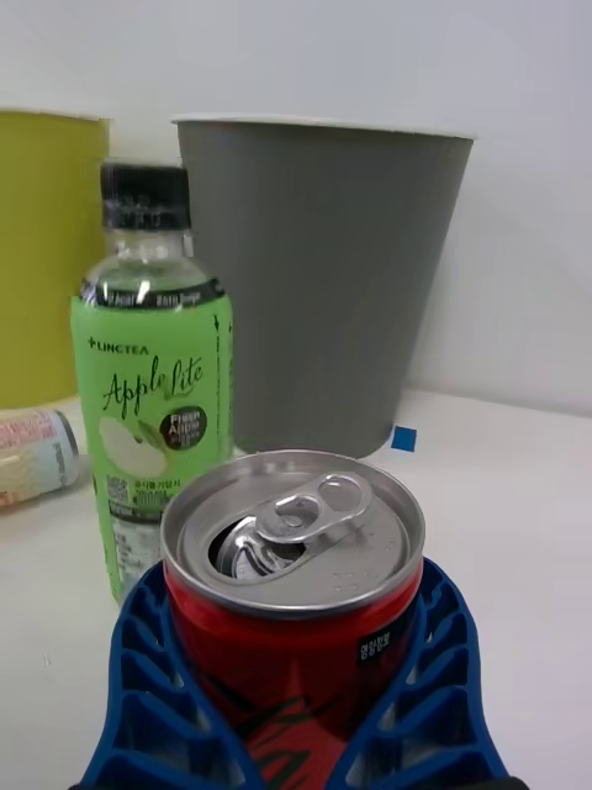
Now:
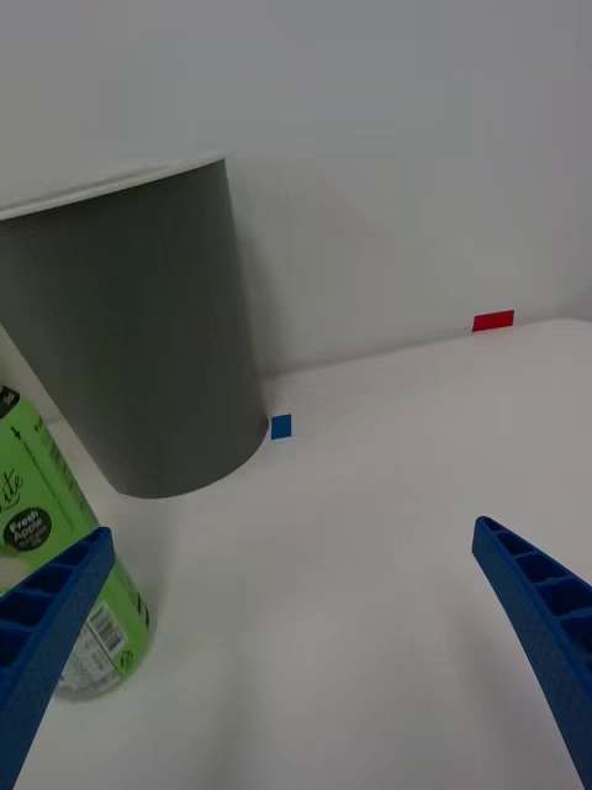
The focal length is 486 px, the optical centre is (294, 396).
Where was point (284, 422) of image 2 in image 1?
[407, 435]
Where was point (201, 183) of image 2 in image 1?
[453, 155]
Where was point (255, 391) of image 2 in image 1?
[397, 392]
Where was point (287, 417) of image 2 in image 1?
[412, 432]
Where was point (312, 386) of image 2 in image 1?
[444, 412]
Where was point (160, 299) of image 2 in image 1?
[363, 258]
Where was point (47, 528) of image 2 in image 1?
[199, 435]
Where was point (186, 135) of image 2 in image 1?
[426, 115]
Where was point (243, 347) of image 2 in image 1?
[409, 342]
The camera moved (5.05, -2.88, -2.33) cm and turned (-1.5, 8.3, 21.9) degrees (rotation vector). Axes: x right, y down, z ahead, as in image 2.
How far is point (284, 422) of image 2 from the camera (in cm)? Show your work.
Match in image 1: (407, 435)
Lens distortion: small
Corrected for the turn = (407, 435) rotated by (1.5, -8.3, -21.9) degrees = (340, 391)
Shift in x = 340 − 284 = 56 px
Pixels from centre = 340 − 294 = 46 px
Depth = (focal length × move right − pixels from centre × move ahead) / shift = (486 × 5.05 − 46 × (-2.33)) / 56 = (2454.3 − (-107.18)) / 56 = 2561.48 / 56 = 45.7 cm
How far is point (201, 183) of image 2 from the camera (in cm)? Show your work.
Match in image 1: (453, 155)
Lens distortion: small
Corrected for the turn = (453, 155) rotated by (1.5, -8.3, -21.9) degrees = (280, 116)
Shift in x = 280 − 201 = 79 px
Pixels from centre = 280 − 294 = -14 px
Depth = (focal length × move right − pixels from centre × move ahead) / shift = (486 × 5.05 − (-14) × (-2.33)) / 79 = (2454.3 − 32.62) / 79 = 2421.68 / 79 = 30.7 cm
